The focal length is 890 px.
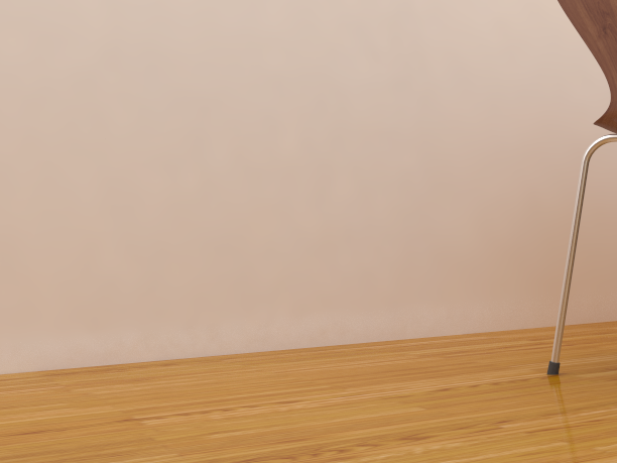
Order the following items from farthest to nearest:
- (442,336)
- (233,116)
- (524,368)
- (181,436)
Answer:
1. (442,336)
2. (233,116)
3. (524,368)
4. (181,436)

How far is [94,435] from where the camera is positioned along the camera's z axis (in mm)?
1033

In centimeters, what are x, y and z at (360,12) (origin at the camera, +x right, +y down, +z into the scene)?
(12, -50, 206)

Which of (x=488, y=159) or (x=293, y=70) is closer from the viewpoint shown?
(x=293, y=70)

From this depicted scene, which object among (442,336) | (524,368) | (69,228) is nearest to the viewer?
(524,368)

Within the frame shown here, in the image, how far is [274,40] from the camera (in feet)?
6.46

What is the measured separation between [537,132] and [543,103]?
8 cm

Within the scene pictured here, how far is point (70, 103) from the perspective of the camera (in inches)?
70.1

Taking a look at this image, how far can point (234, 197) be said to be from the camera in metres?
1.91

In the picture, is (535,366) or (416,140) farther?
(416,140)

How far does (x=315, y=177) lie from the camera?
1993mm

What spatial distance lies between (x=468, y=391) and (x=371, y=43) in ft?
3.53

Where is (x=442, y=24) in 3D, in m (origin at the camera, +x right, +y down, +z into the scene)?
(0.32, -0.50, 2.15)

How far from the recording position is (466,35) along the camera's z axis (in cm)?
218

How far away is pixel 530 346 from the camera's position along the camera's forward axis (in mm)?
1785

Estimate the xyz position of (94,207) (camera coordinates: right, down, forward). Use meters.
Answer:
(-0.42, -0.05, 1.79)

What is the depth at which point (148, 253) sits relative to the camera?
183 cm

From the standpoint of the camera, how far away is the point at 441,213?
6.98ft

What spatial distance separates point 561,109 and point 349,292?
78cm

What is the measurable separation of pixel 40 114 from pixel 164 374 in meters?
0.57

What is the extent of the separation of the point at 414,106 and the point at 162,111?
61 centimetres

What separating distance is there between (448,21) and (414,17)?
3.8 inches

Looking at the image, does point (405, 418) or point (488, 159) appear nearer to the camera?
point (405, 418)
